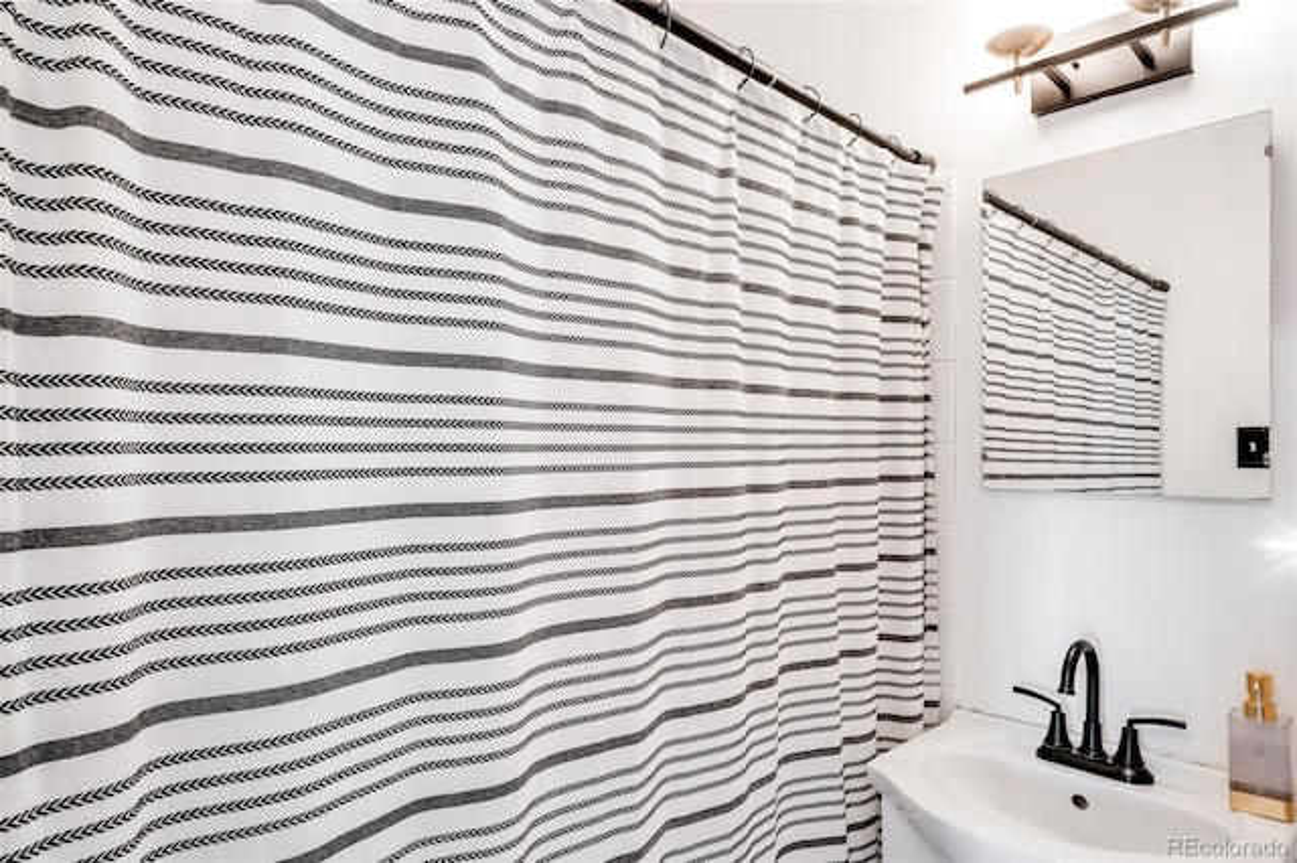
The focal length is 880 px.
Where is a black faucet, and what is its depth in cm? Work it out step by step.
Position in the image: (1093, 726)
Opposite edges: (1062, 659), (1137, 785)
Size in the image = sqrt((1137 - 1062)^2 + (785 - 659)^2) = 147 px
Physical size ≈ 20.0 cm
Depth = focal length * physical size / size in the image = 880 * 20.0 / 147 = 119.7 cm
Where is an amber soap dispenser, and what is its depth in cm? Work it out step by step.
Position in the image: (1261, 754)
Opposite edges: (1257, 671), (1265, 817)
Size in the image = sqrt((1265 - 1257)^2 + (817 - 671)^2) = 146 px
Physical size ≈ 17.8 cm
Depth = focal length * physical size / size in the image = 880 * 17.8 / 146 = 107.3 cm
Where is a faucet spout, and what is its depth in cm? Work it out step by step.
Position in the image: (1091, 695)
Opposite edges: (1077, 639), (1097, 758)
Size in the image = sqrt((1097 - 1077)^2 + (758 - 639)^2) = 121 px
Physical size ≈ 16.6 cm
Depth = focal length * physical size / size in the image = 880 * 16.6 / 121 = 120.7 cm
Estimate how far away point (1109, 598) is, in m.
1.256
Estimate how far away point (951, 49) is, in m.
1.417
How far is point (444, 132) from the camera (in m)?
0.818
